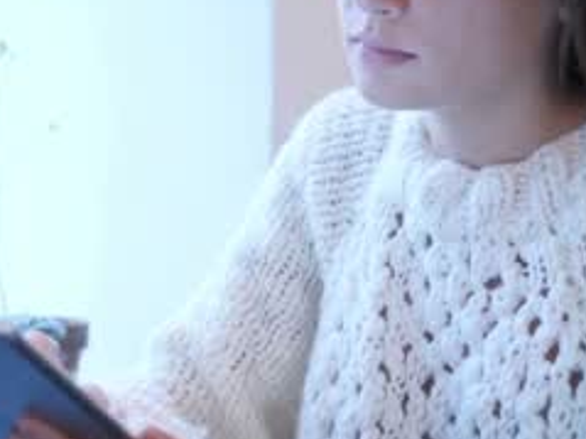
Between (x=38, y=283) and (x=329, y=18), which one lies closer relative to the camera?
(x=329, y=18)

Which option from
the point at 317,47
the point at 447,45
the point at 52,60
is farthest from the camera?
the point at 52,60

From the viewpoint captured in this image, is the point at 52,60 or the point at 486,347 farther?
the point at 52,60

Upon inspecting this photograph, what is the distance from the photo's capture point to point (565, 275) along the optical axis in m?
1.00

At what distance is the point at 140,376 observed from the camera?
43.6 inches

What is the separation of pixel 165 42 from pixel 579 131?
78 centimetres

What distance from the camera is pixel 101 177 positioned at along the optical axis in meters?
1.83

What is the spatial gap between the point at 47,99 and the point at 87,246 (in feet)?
0.66

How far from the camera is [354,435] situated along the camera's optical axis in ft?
3.48

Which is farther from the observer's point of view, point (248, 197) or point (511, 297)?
point (248, 197)

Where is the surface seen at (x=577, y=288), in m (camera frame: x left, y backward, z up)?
(-0.18, -1.00, -0.04)

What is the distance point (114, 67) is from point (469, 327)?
34.4 inches

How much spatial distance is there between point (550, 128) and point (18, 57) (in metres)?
1.04

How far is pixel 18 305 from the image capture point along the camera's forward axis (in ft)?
6.44

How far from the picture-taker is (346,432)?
1.06 m

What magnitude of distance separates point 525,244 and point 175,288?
0.77 metres

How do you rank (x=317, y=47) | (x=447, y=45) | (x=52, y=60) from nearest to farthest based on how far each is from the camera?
(x=447, y=45) < (x=317, y=47) < (x=52, y=60)

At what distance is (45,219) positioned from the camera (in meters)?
1.91

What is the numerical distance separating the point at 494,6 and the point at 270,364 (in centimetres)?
31

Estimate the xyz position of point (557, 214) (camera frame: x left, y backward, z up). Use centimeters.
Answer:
(-17, -102, 0)

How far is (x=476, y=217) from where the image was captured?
1.05 metres

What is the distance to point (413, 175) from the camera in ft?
3.63

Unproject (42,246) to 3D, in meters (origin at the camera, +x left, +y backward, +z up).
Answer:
(0.31, -1.92, -0.03)
